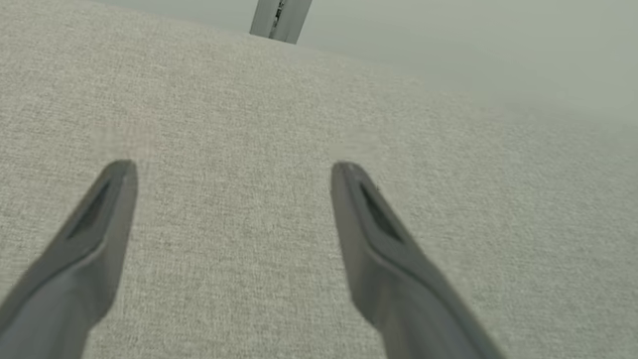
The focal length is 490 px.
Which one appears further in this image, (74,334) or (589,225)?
(589,225)

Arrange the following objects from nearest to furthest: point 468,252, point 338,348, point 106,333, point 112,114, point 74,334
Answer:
point 74,334 < point 106,333 < point 338,348 < point 112,114 < point 468,252

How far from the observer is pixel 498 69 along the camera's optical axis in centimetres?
86.1

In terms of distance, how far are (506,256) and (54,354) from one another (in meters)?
0.26

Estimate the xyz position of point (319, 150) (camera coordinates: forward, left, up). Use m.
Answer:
(0.297, 0.000, 0.018)

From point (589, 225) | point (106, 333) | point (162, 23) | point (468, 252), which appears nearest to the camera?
point (106, 333)

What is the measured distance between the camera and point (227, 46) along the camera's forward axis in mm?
378

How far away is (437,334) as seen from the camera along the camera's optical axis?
0.235 ft

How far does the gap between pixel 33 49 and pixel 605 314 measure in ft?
1.18

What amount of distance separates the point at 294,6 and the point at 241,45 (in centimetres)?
34.8

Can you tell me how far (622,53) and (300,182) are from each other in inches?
33.03

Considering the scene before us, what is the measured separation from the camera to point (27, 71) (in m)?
0.25

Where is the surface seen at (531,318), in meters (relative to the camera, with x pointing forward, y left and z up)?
(0.257, -0.100, -0.066)

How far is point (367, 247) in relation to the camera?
8.4 cm

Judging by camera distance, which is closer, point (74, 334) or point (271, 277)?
point (74, 334)

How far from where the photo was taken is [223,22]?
691 millimetres

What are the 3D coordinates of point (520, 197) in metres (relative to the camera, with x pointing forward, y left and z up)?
(0.335, -0.125, -0.011)

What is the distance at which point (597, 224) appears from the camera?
34.5 cm

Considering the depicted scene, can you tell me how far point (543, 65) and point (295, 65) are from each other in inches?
24.79

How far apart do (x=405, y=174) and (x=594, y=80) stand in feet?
2.50

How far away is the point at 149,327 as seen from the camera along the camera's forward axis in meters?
0.17

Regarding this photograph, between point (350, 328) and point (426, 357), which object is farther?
point (350, 328)

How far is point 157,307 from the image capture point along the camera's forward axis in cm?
18.1
